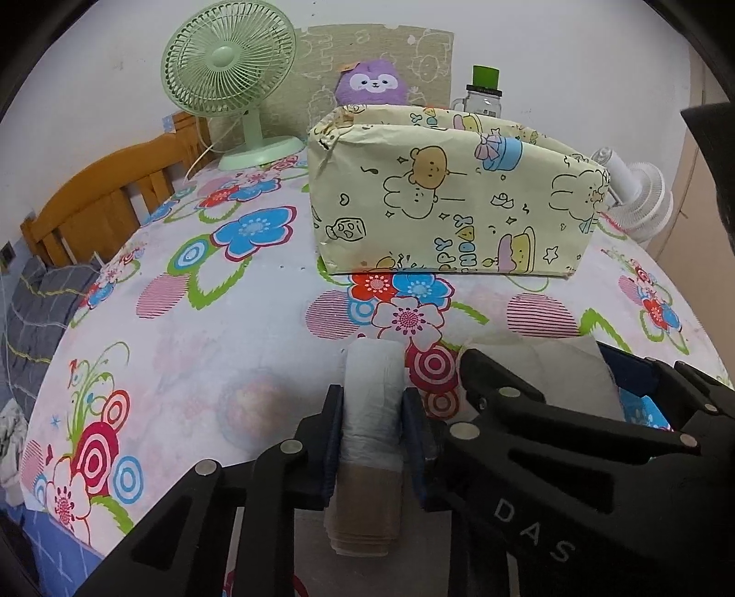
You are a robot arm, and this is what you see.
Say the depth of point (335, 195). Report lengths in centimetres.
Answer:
Looks like 13.9 cm.
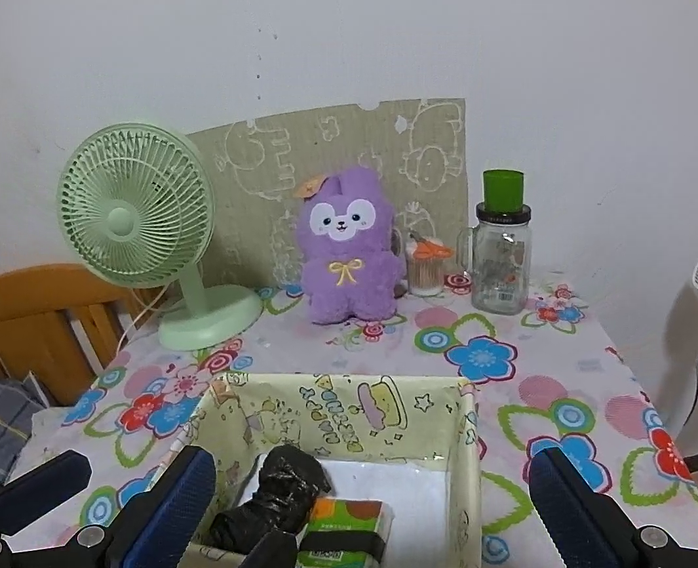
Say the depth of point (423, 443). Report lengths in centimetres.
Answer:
Looks like 28.3 cm.
